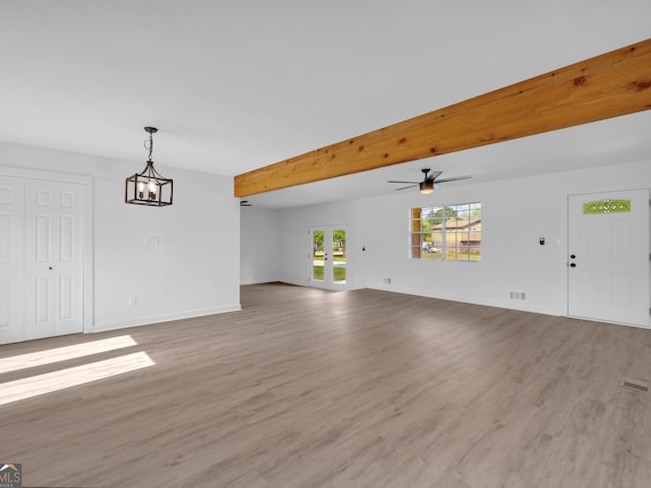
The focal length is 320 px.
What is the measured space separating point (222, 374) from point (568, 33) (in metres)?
3.72

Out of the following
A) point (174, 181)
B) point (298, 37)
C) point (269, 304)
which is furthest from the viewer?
point (269, 304)

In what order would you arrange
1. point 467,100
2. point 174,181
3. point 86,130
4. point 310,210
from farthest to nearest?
point 310,210 > point 174,181 > point 86,130 > point 467,100

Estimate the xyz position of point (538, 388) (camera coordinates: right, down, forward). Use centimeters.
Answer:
(187, 127, 290)

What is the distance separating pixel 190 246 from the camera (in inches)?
213

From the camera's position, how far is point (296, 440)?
2096 millimetres

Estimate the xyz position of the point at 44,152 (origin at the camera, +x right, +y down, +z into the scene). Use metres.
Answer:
(-3.77, -1.23, 4.15)

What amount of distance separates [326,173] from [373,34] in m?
2.33

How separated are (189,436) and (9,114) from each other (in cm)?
348

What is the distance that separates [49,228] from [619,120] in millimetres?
6778

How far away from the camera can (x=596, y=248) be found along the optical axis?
17.7 feet

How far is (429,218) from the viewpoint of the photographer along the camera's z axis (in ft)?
24.9

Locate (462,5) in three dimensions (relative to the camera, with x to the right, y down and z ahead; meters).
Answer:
(0.72, -1.26, 1.72)

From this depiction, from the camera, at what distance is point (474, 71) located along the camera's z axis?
237 centimetres

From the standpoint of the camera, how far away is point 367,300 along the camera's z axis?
22.9 ft

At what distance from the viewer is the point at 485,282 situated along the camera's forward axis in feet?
21.7

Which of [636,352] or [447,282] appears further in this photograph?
[447,282]

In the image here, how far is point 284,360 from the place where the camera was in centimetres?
349

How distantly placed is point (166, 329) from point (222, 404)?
2588mm

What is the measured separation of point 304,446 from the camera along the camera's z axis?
2040 millimetres

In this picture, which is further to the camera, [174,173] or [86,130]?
[174,173]

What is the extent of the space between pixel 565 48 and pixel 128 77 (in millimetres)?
3026

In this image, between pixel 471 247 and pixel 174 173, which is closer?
pixel 174 173
